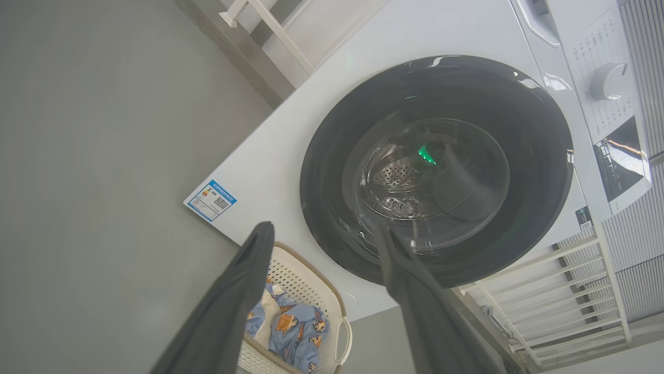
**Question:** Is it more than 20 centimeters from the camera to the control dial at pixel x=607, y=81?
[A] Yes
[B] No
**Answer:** A

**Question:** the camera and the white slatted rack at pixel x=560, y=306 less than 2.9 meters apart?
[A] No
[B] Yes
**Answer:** B

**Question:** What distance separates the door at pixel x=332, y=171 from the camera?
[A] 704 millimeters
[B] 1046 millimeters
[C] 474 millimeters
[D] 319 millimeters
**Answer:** C

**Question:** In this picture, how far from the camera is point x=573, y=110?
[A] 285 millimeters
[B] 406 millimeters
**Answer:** B

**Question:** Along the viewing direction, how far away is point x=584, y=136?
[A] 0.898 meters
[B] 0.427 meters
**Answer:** B

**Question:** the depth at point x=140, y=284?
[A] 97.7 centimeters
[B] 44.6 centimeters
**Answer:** B

